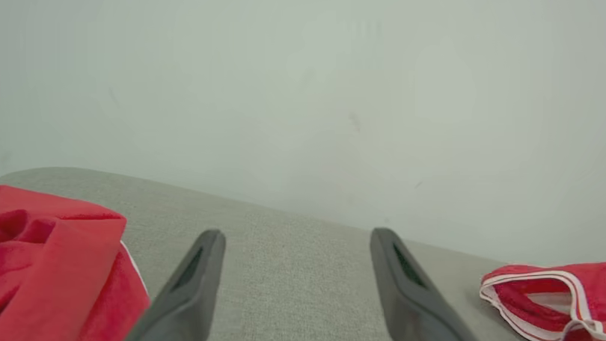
- From this vantage point, how far off is the garment located at (595, 300)?
A: 45 cm B: 29 cm
- B
- What distance separates the spot at pixel (38, 155) from the camera?
A: 65 cm B: 128 cm
- A
- The spot at pixel (493, 324) or the spot at pixel (596, 78), which one's closer?
A: the spot at pixel (596, 78) B: the spot at pixel (493, 324)
- B
- Along the viewing direction, how far away is the spot at pixel (36, 206)?
A: 20 cm B: 6 cm C: 9 cm D: 13 cm
- A
- Estimate how far from the lens the spot at pixel (357, 5) is.
A: 58 cm B: 40 cm C: 85 cm
- A
